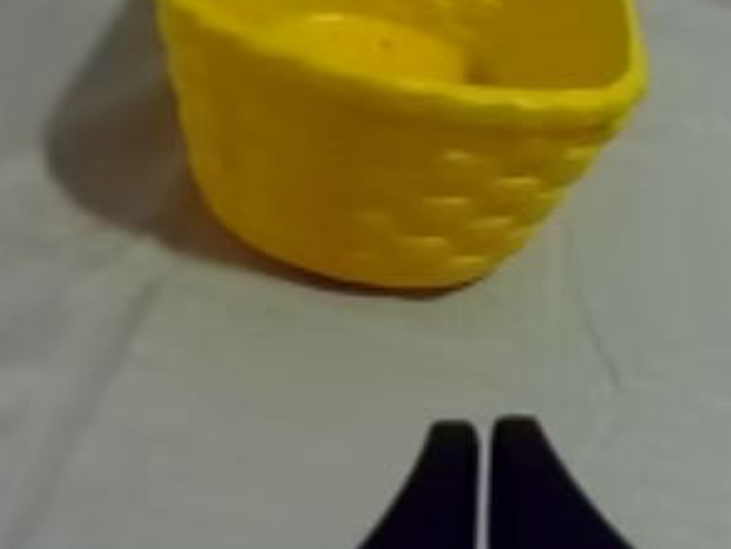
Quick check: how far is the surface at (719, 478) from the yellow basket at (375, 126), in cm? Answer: about 19.2 centimetres
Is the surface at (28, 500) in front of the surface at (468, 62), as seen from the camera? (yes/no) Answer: yes
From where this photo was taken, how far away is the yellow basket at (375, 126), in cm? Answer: about 31.4 centimetres
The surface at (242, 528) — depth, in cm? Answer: about 30.7 centimetres
